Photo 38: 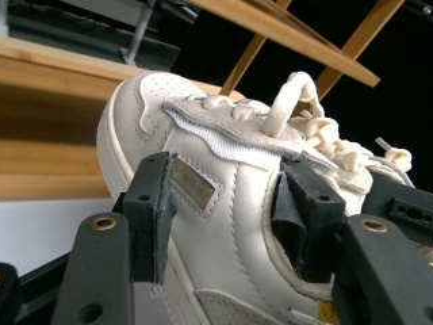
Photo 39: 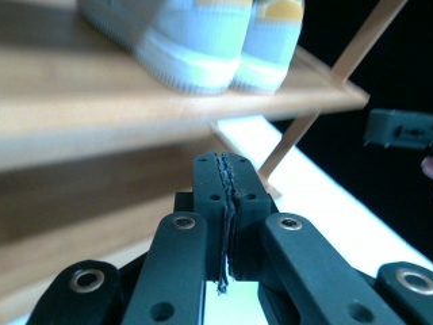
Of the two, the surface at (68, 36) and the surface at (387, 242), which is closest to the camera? The surface at (68, 36).
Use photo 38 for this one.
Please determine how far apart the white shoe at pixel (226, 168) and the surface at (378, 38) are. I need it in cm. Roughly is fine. Around 126 cm.
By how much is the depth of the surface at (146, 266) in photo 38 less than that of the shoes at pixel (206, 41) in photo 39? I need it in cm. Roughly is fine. 10 cm.
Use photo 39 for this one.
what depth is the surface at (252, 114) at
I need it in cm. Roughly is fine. Around 21 cm.
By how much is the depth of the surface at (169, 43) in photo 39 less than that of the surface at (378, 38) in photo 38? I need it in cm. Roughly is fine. 93 cm.
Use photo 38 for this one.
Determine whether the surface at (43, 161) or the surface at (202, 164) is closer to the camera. The surface at (202, 164).
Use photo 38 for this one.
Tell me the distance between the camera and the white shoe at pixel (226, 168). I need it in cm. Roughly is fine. Around 9 cm.
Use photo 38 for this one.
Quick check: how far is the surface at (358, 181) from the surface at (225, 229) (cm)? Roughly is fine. Around 7 cm.
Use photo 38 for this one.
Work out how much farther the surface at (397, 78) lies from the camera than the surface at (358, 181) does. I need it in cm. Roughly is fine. Around 95 cm.
